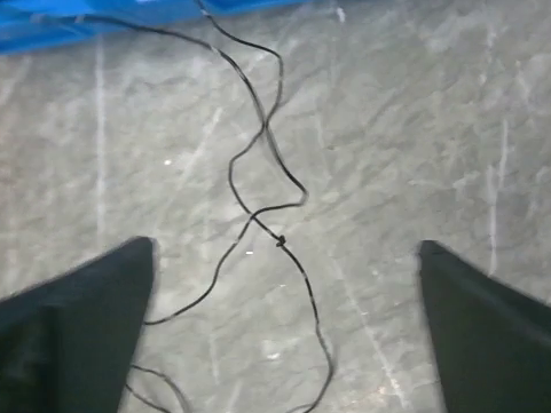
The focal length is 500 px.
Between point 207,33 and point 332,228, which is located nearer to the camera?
point 332,228

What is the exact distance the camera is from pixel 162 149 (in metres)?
0.299

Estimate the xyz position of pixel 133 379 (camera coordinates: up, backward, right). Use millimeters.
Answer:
(-37, -110, -30)

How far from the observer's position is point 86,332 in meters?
0.086

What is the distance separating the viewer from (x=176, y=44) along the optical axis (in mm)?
291

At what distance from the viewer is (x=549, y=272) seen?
226 millimetres

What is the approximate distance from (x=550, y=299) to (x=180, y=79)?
0.748ft

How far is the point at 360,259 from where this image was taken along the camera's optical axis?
0.258m

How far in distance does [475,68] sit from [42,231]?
282 mm

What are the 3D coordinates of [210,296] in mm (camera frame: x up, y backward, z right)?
(-52, -292, -37)

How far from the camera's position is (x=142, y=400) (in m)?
0.116

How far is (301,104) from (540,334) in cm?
20.6

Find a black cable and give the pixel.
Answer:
(278,240)

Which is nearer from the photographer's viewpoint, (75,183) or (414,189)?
(414,189)

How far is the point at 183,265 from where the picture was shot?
0.973ft

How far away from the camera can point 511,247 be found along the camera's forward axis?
9.09 inches

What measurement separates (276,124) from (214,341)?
0.425 ft

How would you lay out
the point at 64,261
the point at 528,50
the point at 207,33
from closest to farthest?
the point at 528,50 → the point at 207,33 → the point at 64,261
